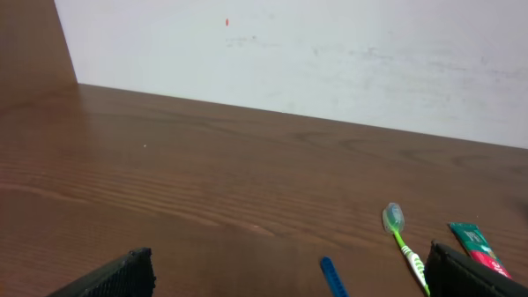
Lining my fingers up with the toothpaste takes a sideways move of 9 inches right.
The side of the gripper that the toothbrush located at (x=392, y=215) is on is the right.
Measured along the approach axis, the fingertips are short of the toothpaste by 8 inches.
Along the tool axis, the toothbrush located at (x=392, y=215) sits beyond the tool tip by 8 inches.
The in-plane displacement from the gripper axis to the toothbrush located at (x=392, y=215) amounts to 5 inches right and 5 inches down.
